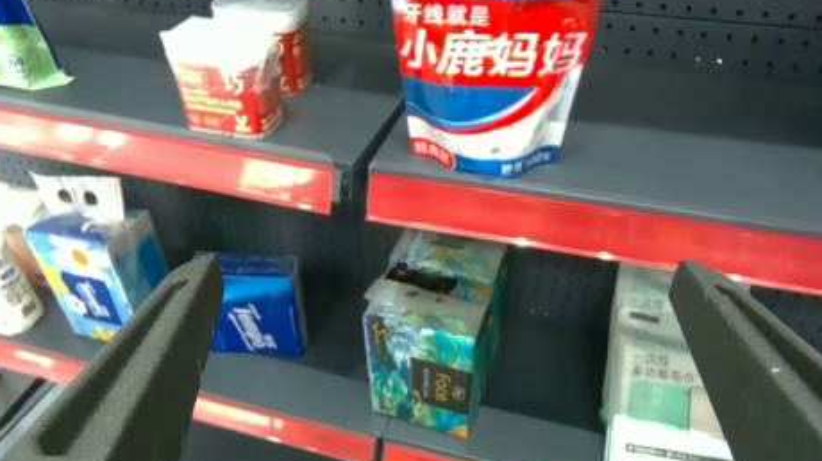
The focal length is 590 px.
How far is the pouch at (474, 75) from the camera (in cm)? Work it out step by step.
True size ≈ 13.3 cm
Opposite edges: (401, 75), (579, 75)
Size in pixels = 579 - 401 = 178 px
Depth = focal length × true size / size in pixels = 590 × 13.3 / 178 = 44.1 cm
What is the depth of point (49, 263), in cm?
74.3
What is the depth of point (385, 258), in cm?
89.9
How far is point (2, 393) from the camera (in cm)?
129.2
